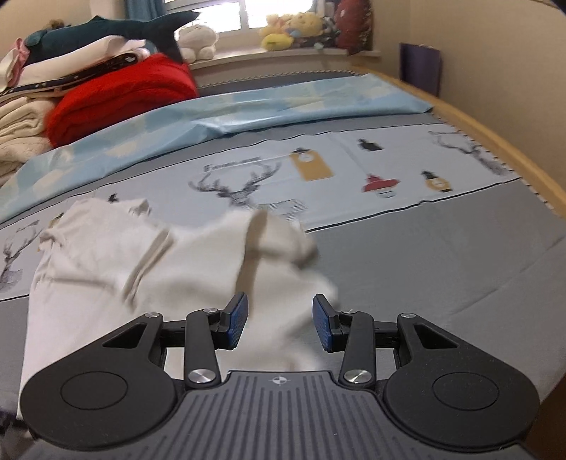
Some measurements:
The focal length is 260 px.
Which is more close to camera, the surface at column 317, row 140 or the surface at column 313, row 45? Tell me briefly.
I'd say the surface at column 317, row 140.
Estimate how far from the lens the surface at column 336, row 209 is. Give it in cm. Tell me briefly.
42 centimeters.
Could you work out the distance between the surface at column 423, row 37 and the surface at column 336, row 209 in cm? Tell me briefly.
I get 134 centimeters.
How far is the surface at column 484, row 269 from where the picture was taken in cm? Tell me briefly.
Depth: 30 centimeters.
Can you tell if the surface at column 365, row 272 is closer to the camera than the surface at column 287, row 18?
yes
